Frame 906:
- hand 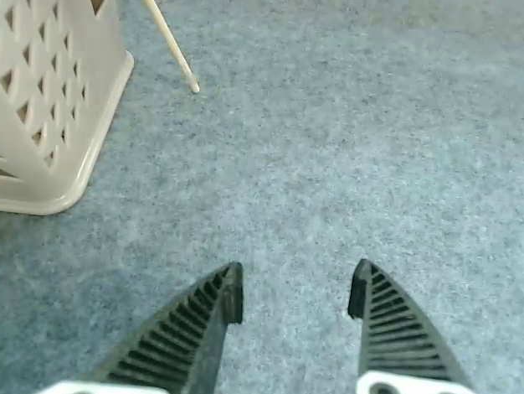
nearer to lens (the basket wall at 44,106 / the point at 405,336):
point at 405,336
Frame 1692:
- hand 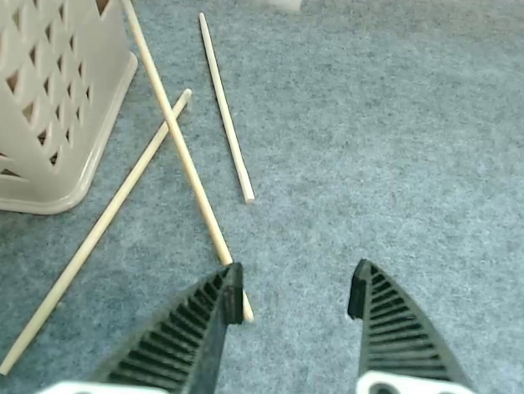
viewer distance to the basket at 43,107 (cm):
17
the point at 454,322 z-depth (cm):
19
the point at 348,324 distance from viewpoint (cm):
19
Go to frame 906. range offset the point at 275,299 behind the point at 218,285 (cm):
7
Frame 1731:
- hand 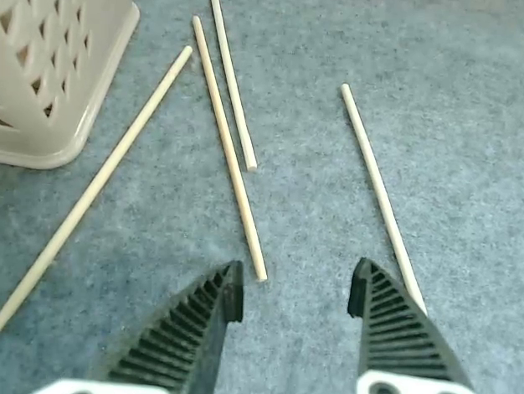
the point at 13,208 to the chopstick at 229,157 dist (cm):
11
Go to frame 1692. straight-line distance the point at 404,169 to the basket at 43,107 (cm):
21
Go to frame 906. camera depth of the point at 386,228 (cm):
22
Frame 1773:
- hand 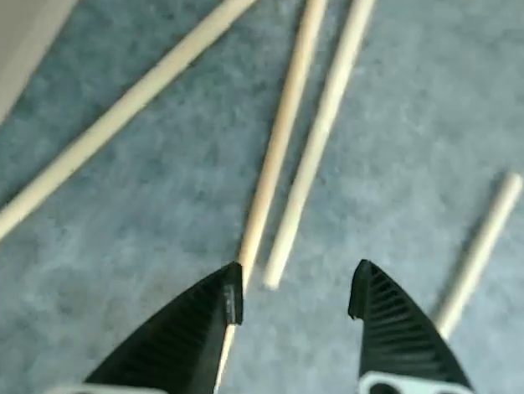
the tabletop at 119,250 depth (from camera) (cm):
12
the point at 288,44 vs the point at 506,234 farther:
point at 506,234
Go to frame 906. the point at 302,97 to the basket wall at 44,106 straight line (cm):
17
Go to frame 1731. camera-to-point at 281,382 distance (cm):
16
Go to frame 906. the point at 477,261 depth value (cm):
21
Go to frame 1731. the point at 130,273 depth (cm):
18
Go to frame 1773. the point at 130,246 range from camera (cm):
12
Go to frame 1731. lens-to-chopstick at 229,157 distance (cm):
21
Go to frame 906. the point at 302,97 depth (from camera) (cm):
28
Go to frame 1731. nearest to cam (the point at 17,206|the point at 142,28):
point at 17,206
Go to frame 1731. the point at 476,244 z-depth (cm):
21
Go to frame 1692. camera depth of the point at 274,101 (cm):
27
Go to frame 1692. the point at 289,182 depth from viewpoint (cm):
23
